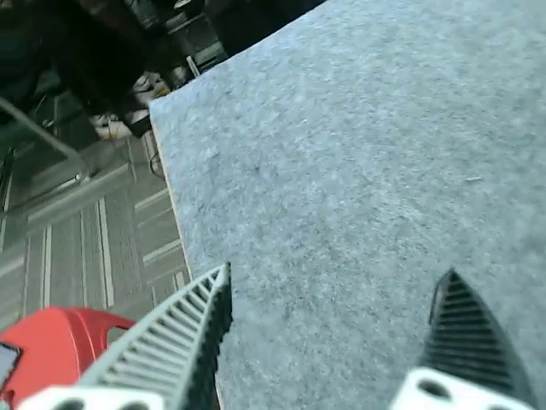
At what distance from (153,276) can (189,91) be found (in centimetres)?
102.6

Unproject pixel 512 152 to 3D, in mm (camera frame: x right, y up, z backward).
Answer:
(154, 34, -246)

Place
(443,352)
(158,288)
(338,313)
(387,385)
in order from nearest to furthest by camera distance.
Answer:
(443,352)
(387,385)
(338,313)
(158,288)

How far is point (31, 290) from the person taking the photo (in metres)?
1.488

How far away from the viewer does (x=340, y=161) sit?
29.1 centimetres

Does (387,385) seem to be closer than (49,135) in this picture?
Yes

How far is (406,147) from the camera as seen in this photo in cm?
27.6

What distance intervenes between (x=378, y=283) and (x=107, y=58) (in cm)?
172.9

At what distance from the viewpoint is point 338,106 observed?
32.1 centimetres

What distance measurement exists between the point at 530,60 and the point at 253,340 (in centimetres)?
27.6

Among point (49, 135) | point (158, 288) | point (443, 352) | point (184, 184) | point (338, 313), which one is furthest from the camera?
point (49, 135)

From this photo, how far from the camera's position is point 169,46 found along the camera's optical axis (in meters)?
1.557

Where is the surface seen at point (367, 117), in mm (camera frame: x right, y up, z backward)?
(76, 69, -303)

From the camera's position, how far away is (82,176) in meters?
1.729

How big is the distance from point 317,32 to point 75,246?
1.449 meters

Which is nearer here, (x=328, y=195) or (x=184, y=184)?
(x=328, y=195)

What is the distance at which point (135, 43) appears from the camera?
156.7 cm

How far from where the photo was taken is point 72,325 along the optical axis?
695mm

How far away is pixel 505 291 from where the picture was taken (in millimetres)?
207

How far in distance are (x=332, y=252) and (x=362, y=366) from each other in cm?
7.2

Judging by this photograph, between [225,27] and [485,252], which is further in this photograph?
[225,27]

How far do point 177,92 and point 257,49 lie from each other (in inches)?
3.79

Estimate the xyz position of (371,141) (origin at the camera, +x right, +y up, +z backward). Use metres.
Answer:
(0.076, 0.048, -0.290)
